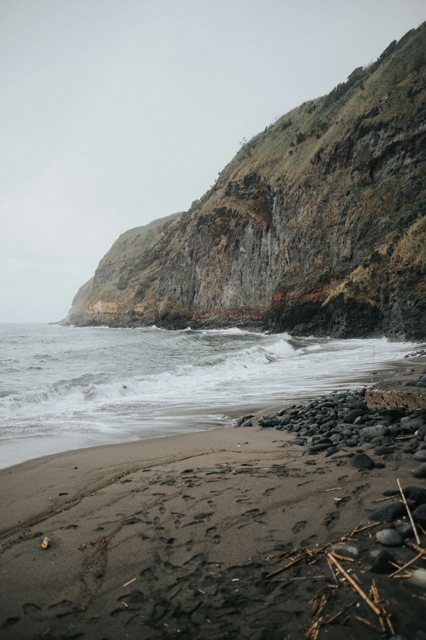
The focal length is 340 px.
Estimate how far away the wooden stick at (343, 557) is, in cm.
169.8
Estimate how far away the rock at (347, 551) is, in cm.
174.0
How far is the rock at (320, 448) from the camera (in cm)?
345.1
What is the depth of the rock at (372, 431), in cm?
355.1
